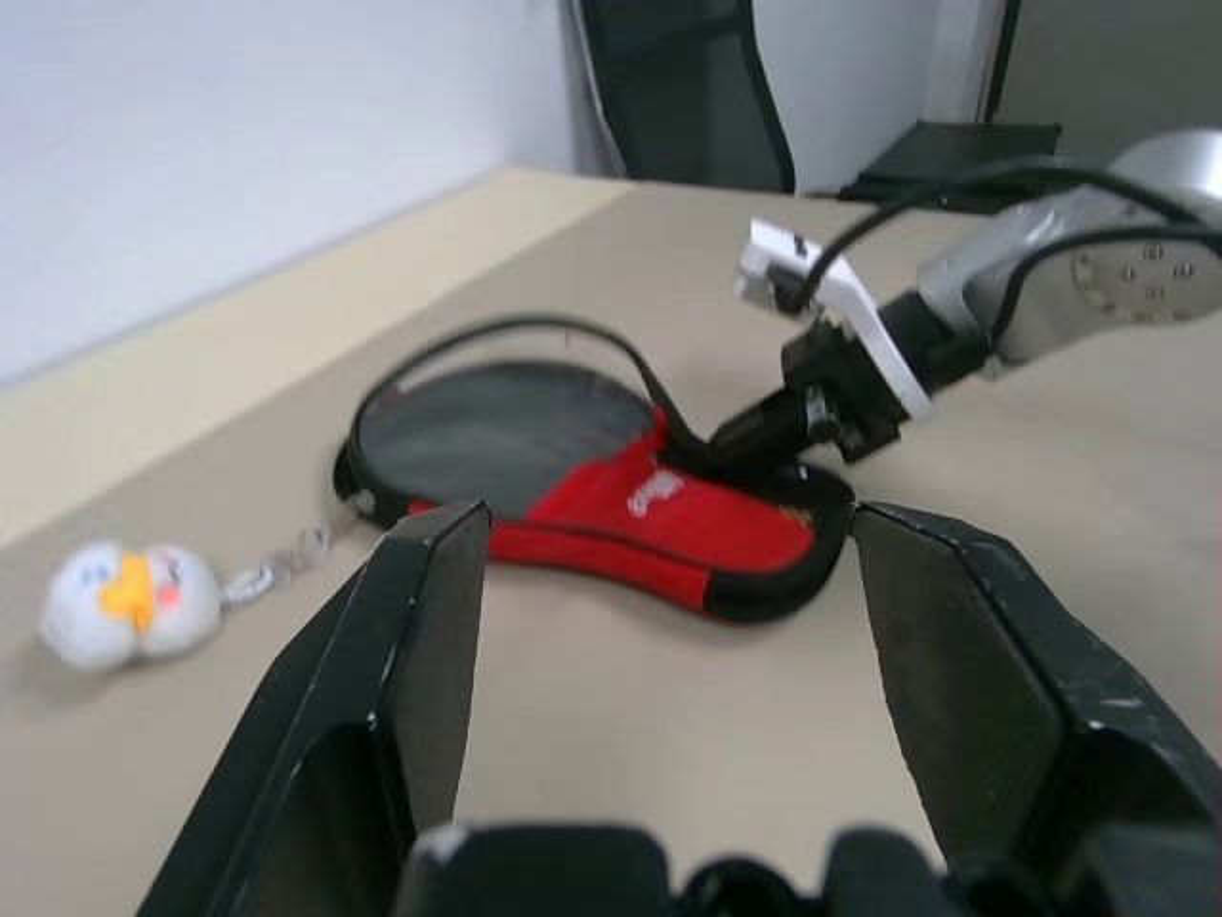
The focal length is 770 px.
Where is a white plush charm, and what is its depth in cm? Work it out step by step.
Pixel: (121, 606)
Edges: (130, 554), (130, 658)
Span in pixels = 658 − 554 = 104 px
Real span ≈ 4.0 cm
Depth = focal length × real span ÷ span in pixels = 770 × 4.0 ÷ 104 = 29.6 cm
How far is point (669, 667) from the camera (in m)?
0.293
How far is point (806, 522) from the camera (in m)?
0.328
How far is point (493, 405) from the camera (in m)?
0.421
